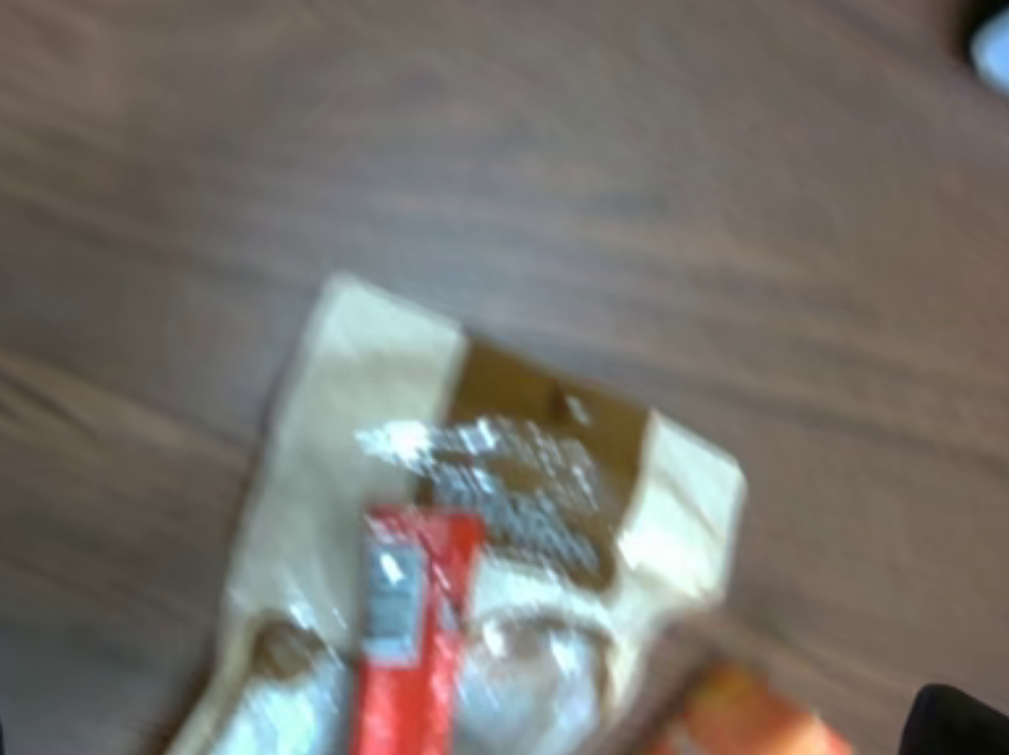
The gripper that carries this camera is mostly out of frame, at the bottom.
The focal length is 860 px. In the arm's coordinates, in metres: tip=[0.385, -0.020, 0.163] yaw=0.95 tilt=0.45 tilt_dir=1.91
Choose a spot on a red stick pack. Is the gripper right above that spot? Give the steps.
Red stick pack: at (423, 538)
Spot straight below the gripper: (286, 496)
Offset right in the image ≈ 0.036 m
Offset up in the image ≈ -0.010 m
Image right, in the arm's axes = (cos(yaw), sin(yaw)) = (cos(0.95), sin(0.95)) = (0.582, 0.813)
Image up, in the arm's axes = (-sin(yaw), cos(yaw)) = (-0.813, 0.582)
Move = offset right × image right + offset up × image up = 0.036 × (0.582, 0.813) + (-0.010) × (-0.813, 0.582) = (0.029, 0.023) m
New position = tip + move = (0.385, -0.020) + (0.029, 0.023) = (0.414, 0.003) m
Length of the move = √(0.029² + 0.023²) = 0.037 m
Lined up (within 0.02 m)? 0.037 ≥ 0.02, so no
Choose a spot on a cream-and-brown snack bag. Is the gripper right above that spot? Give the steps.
Cream-and-brown snack bag: at (423, 420)
Spot straight below the gripper: (286, 496)
Offset right in the image ≈ 0.040 m
Offset up in the image ≈ 0.022 m
Image right, in the arm's axes = (cos(yaw), sin(yaw)) = (cos(0.95), sin(0.95)) = (0.582, 0.813)
Image up, in the arm's axes = (-sin(yaw), cos(yaw)) = (-0.813, 0.582)
Move = offset right × image right + offset up × image up = 0.040 × (0.582, 0.813) + 0.022 × (-0.813, 0.582) = (0.005, 0.045) m
New position = tip + move = (0.385, -0.020) + (0.005, 0.045) = (0.390, 0.025) m
Length of the move = √(0.005² + 0.045²) = 0.045 m
Lined up (within 0.02 m)? 0.045 ≥ 0.02, so no
